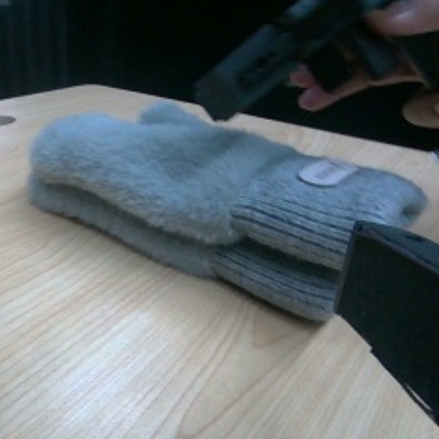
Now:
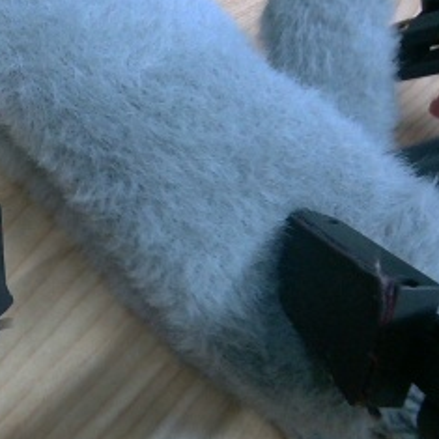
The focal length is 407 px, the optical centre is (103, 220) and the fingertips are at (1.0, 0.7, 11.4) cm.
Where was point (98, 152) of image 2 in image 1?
[116, 174]
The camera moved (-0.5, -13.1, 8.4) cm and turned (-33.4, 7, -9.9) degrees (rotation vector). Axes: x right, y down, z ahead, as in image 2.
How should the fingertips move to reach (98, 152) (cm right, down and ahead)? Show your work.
Same point in image 1: (116, 174)
Lens distortion: small
Without the rotation = (116, 174) rotated by (33.4, -7, 9.9) degrees = (97, -120)
Shift in y = -120 - 152 = -272 px
Pixels from centre = -120 - 220 = -340 px
Depth = (focal length * move down - pixels from centre * move ahead) / shift = (407 * (-13.1) - (-340) * 8.4) / (-272) = (-5331.7 - (-2856)) / (-272) = -2475.7 / (-272) = 9.1 cm
Right of the camera = (x - centre x) * depth / focal length = (98 - 103) * 9.1 / 407 = -0.1 cm
Down from the camera = (y - centre y) * depth / focal length = (152 - 220) * 9.1 / 407 = -1.5 cm
Offset = (right, down, depth) - fingertips = (-0.1, -1.5, 9.1) - (1.0, 0.7, 11.4) = (-1.1, -2.2, -2.3) cm
Would the fingertips close on that exact spot? no
